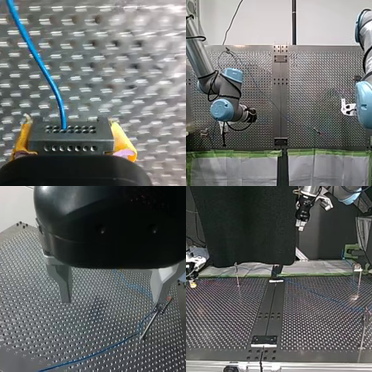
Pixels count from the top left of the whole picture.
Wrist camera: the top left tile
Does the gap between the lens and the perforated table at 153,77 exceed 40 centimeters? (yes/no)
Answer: No.
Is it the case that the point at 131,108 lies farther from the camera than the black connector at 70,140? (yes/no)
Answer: Yes.
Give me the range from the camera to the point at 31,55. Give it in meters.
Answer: 0.216 meters.
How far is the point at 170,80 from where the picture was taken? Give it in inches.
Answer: 8.6 inches.
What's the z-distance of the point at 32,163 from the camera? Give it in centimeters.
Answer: 7.9 centimeters.
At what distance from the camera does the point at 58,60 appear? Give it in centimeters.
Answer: 21.6 centimeters.
